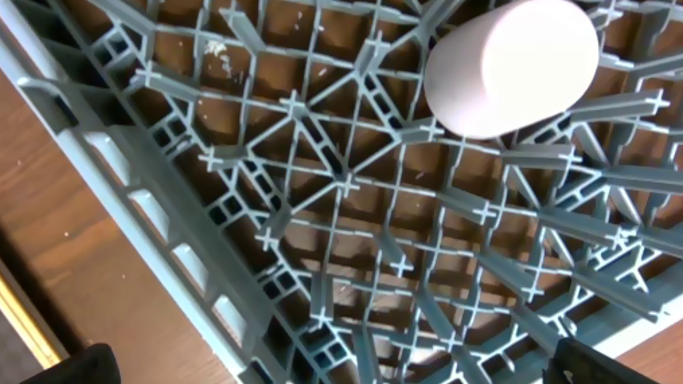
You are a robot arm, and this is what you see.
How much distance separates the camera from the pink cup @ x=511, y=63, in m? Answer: 0.209 m
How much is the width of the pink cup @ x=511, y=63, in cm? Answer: 6.0 cm
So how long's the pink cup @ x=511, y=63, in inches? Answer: 3.7 in
